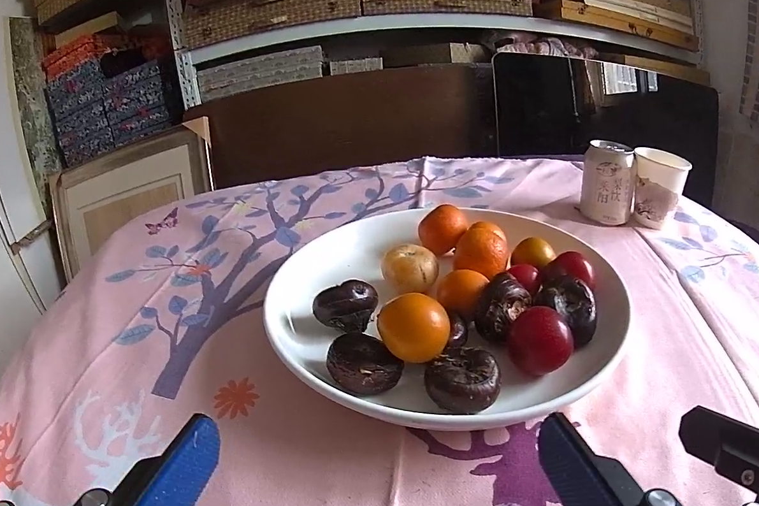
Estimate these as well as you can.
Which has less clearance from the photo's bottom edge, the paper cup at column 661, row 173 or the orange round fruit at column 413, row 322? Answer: The orange round fruit.
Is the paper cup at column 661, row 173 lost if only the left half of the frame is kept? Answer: Yes.
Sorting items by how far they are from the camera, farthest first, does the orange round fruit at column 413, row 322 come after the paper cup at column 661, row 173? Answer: Yes.
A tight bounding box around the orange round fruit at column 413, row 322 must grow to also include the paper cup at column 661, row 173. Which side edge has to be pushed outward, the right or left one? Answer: Right.
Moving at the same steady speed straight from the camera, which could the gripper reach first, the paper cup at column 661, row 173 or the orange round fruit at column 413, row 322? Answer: The orange round fruit.
